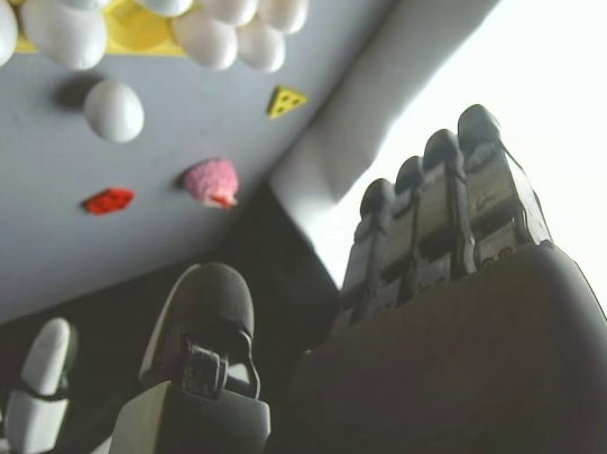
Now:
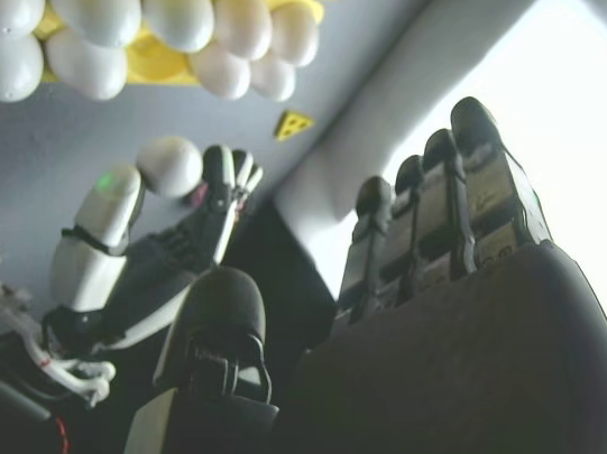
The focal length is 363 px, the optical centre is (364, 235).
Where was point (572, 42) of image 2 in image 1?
[574, 4]
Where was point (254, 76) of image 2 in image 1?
[241, 45]
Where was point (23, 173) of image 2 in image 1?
[7, 154]
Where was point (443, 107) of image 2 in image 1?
[440, 80]
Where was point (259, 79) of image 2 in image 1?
[247, 48]
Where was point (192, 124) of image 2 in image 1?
[180, 101]
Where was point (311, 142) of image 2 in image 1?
[305, 121]
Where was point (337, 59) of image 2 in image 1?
[329, 30]
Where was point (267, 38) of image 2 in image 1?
[253, 2]
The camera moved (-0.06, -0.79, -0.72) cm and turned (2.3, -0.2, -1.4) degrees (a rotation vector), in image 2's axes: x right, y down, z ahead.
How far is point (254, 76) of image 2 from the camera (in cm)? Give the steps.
In image 1: (241, 45)
Lens distortion: small
Corrected for the turn = (241, 45) rotated by (-2.3, 0.2, 1.4) degrees = (249, 61)
Disparity in y = 61 - 76 = -15 px
Pixels from centre = 61 - 235 = -174 px
Depth = (focal length × move down - pixels from centre × move ahead) / disparity = (363 × (-0.79) - (-174) × (-0.72)) / (-15) = (-286.77 - 125.28) / (-15) = -412.05 / (-15) = 27.5 cm
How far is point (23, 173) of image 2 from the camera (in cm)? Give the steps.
In image 1: (7, 154)
Lens distortion: too large to triangulate
Depth by eye ≈ 28.3 cm
